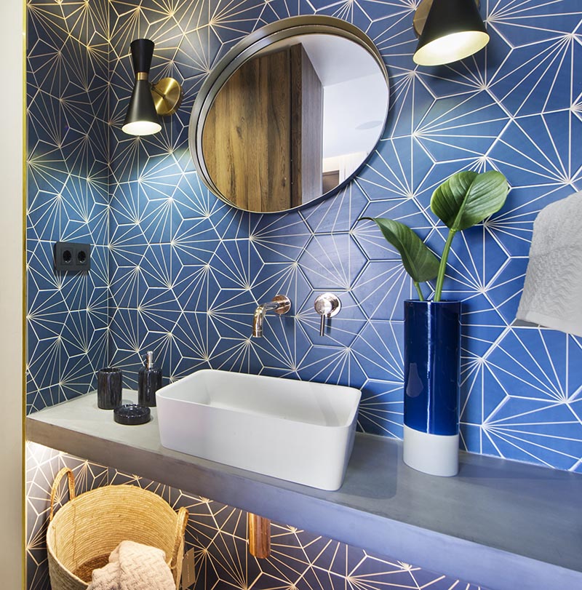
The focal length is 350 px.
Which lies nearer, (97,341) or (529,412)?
(529,412)

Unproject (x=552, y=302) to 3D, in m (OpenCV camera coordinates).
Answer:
(0.43, 0.01, 0.58)

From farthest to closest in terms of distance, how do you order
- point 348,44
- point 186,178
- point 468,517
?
point 186,178 → point 348,44 → point 468,517

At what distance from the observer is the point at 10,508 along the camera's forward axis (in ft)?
1.04

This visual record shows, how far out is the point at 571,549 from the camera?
58 cm

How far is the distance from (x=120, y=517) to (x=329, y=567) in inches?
28.3

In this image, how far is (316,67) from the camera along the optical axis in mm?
1073

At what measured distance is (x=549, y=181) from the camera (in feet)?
2.72

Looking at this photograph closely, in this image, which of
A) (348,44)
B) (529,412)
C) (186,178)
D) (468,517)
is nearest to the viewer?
(468,517)

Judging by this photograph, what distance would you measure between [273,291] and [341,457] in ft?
1.83

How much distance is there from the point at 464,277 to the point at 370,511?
0.59 m

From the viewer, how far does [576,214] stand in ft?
1.88

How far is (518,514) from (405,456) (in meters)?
0.23

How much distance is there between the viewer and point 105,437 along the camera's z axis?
37.4 inches

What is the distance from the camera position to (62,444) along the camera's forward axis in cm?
101

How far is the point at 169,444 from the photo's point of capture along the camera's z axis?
0.88 meters

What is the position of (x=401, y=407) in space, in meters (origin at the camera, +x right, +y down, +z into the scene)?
(0.30, 0.30, 0.96)

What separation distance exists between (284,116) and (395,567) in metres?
1.33

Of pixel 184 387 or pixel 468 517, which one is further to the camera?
pixel 184 387

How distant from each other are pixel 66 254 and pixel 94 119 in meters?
0.53

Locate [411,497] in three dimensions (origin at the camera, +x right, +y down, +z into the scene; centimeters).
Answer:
(24, 40, 70)

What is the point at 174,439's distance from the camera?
87cm

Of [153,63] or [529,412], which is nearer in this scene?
[529,412]
